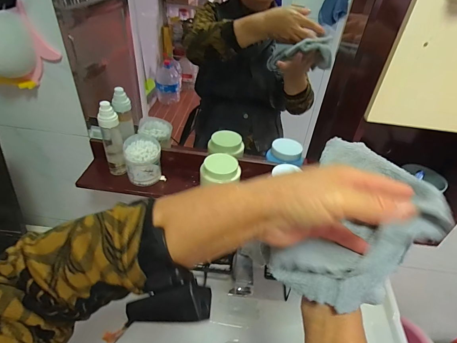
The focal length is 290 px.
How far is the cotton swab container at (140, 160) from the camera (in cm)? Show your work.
Edges: (142, 134), (142, 186)
True size ≈ 11.1 cm
Size in the image = 186 - 134 = 52 px
Distance = focal length · true size / size in the image = 290 · 11.1 / 52 = 61.9 cm
